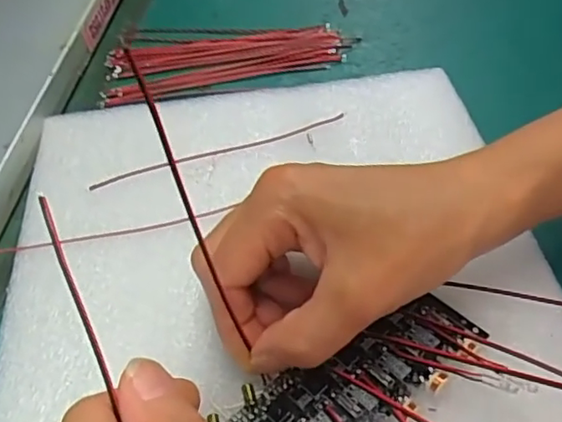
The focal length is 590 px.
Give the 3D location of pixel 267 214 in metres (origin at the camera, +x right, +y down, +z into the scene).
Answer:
(-0.004, 0.001, 0.187)

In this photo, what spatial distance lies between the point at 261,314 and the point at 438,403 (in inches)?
2.67

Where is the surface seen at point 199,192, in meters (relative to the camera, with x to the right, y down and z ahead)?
(-0.038, -0.008, 0.278)

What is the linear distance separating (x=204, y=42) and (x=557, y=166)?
0.243 m

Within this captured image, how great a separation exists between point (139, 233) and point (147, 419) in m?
0.127

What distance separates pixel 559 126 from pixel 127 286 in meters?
0.175

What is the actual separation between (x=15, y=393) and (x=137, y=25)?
26.4 cm

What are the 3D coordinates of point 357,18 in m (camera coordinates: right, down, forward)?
(0.050, -0.125, 0.388)

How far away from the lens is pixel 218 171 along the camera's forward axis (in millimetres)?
286

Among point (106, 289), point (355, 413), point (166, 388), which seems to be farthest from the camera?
point (106, 289)

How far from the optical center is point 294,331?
187 millimetres

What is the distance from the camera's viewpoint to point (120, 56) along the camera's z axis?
1.212ft

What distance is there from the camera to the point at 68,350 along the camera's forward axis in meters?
0.225

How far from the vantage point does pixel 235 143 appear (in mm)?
296

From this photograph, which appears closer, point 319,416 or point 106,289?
point 319,416

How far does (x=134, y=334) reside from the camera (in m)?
0.229

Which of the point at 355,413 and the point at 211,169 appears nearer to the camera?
the point at 355,413

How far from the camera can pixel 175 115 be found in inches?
12.44

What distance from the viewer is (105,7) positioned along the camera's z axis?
0.396 metres

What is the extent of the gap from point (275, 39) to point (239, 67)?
0.107 ft

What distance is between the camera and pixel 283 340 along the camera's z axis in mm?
189

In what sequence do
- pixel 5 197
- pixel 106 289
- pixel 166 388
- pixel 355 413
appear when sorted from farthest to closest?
pixel 5 197 → pixel 106 289 → pixel 355 413 → pixel 166 388

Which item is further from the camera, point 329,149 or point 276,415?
point 329,149
